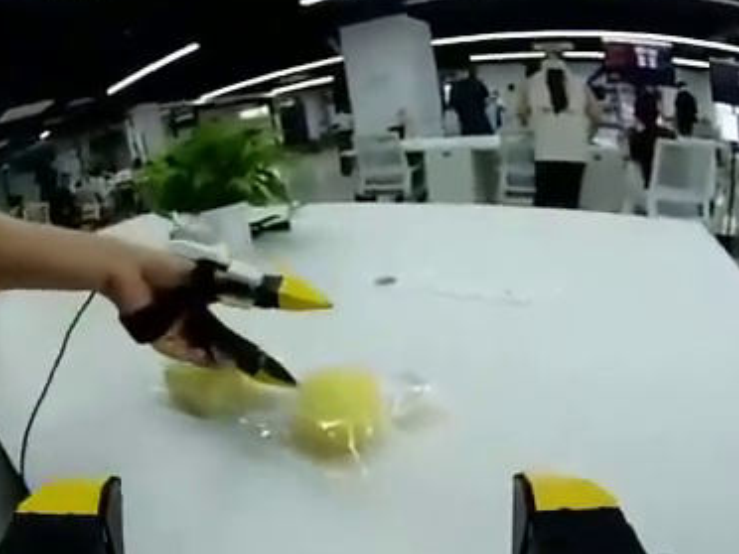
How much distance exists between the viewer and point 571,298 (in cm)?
57.6

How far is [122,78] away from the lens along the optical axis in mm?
4238

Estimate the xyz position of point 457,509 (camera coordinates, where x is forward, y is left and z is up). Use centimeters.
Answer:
(27.8, -7.2, -17.3)

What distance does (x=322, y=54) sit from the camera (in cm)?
519.7

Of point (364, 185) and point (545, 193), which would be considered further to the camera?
point (364, 185)

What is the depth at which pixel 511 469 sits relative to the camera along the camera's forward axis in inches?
12.12

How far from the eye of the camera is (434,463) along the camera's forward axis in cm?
32.8

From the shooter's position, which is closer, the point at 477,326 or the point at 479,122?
the point at 477,326

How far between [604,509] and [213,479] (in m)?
0.336

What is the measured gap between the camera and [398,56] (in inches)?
205.01

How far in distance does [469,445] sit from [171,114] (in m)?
5.521

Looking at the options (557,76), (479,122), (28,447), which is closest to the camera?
(28,447)

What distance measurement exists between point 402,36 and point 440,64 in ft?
2.544

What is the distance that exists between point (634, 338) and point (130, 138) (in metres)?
5.574

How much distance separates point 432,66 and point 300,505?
19.954 ft

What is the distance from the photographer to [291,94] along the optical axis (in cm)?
516.9

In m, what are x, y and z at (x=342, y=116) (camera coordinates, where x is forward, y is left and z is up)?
(5.497, 0.325, 2.223)

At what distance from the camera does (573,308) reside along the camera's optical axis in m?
0.550

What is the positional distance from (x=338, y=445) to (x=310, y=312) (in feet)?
0.978

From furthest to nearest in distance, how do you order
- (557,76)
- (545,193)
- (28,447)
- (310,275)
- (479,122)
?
1. (479,122)
2. (545,193)
3. (557,76)
4. (310,275)
5. (28,447)

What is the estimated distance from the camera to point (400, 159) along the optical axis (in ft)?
11.721

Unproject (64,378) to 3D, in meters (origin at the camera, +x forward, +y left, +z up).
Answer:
(0.498, 0.456, -0.151)

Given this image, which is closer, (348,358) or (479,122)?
(348,358)
